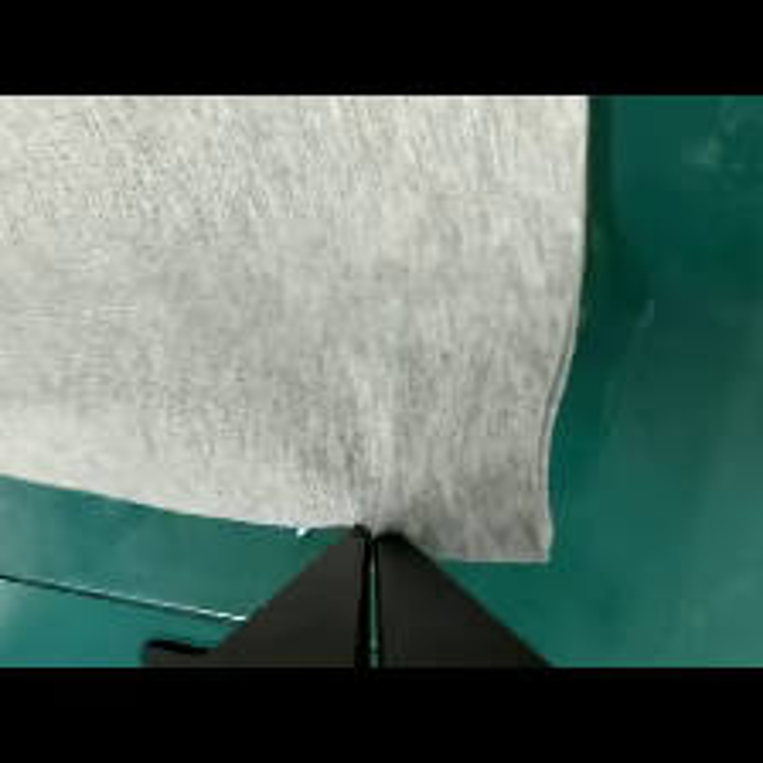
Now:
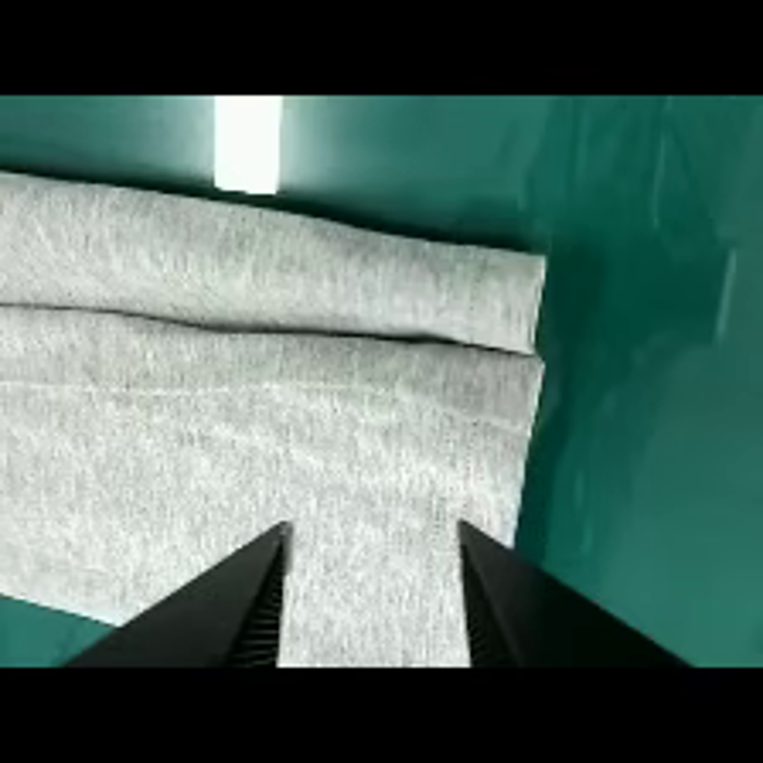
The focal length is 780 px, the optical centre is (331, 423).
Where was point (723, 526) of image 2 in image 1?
out of view
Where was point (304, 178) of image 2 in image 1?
out of view
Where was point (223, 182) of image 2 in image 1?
out of view
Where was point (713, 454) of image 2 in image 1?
out of view
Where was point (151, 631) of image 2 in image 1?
on the gripper
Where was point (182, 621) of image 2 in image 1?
on the gripper
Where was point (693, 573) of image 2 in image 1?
out of view
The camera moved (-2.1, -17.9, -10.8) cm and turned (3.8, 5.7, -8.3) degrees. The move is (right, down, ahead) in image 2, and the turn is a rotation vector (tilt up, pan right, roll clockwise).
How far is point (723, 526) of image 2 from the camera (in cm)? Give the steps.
In image 1: out of view, so can't triangulate
Estimated depth ≈ 21.6 cm
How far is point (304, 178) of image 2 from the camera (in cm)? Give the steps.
In image 1: out of view, so can't triangulate
Estimated depth ≈ 20.1 cm
